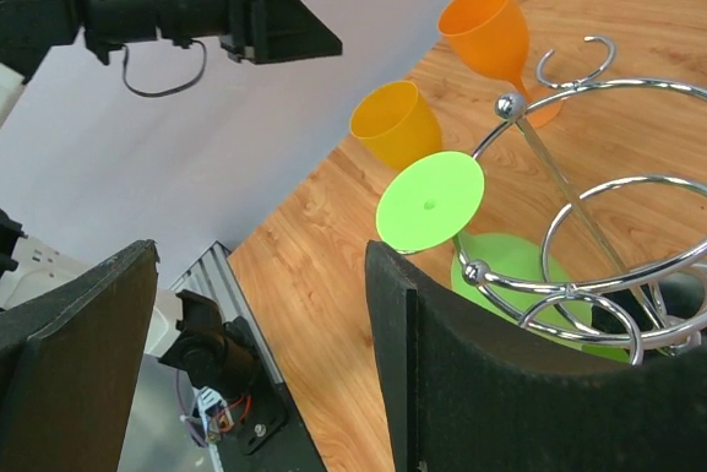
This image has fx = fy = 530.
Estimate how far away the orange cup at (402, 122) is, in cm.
54.4
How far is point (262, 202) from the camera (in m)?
0.950
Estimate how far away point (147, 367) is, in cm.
85.9
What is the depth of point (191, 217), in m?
0.917
